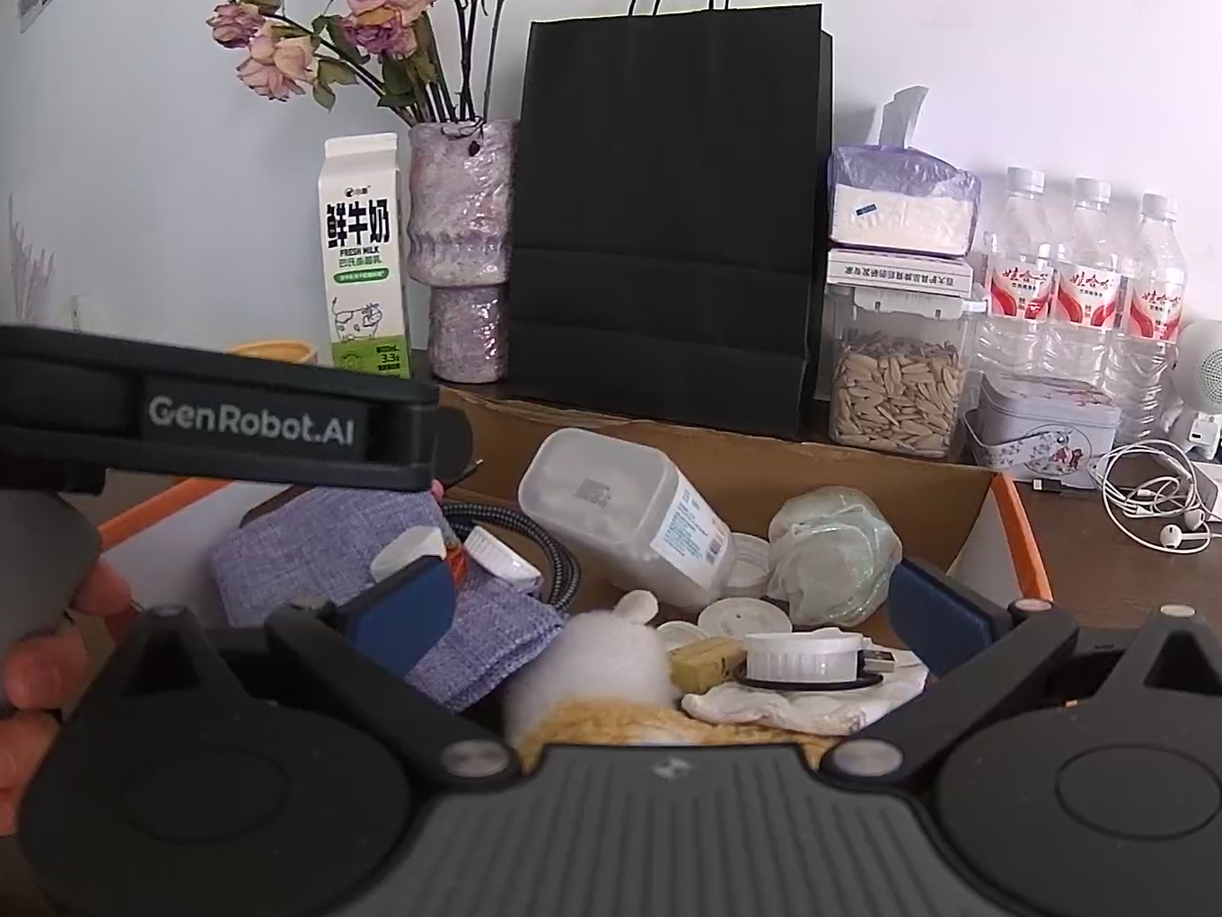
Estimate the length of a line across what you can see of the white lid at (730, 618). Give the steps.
Physical span ≈ 3.9 cm
Opposite edges: (698, 618), (788, 618)
Apparent span = 788 - 698 = 90 px
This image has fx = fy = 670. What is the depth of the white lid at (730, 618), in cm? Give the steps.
Distance = focal length · physical span / apparent span = 670 · 3.9 / 90 = 29.0 cm
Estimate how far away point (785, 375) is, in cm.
49.7
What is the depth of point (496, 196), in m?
0.549
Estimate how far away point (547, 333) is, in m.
0.565
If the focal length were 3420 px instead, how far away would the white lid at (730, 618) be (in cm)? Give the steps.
Distance = focal length · physical span / apparent span = 3420 · 3.9 / 90 = 148.2 cm
